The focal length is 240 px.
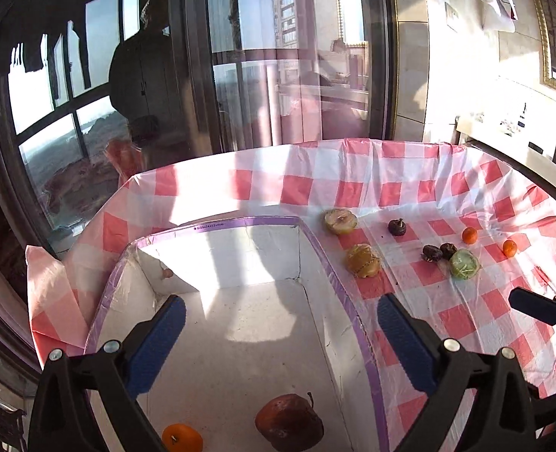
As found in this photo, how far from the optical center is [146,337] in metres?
0.070

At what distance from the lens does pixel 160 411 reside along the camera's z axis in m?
0.195

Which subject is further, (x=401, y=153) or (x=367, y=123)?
(x=367, y=123)

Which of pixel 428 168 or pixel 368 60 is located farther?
pixel 368 60

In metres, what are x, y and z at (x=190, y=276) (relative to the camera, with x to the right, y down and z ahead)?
(-0.133, 0.075, 0.334)

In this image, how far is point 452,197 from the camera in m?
0.472

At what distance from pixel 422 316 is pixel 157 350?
344mm

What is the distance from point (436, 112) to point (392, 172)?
304 mm

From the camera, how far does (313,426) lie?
14.6 centimetres

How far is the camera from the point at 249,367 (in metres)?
0.251

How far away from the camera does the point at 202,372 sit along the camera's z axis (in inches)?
9.64

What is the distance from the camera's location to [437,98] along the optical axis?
0.473m

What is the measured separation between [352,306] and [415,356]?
5.01 inches

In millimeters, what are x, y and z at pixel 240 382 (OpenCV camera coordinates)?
(-46, 189, 236)

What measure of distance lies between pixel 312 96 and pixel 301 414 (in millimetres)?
702

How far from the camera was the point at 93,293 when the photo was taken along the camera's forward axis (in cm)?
20.5

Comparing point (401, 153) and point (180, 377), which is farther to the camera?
point (401, 153)

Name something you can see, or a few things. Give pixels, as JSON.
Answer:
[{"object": "dark red apple", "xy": [289, 422]}, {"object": "small orange", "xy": [183, 439]}]
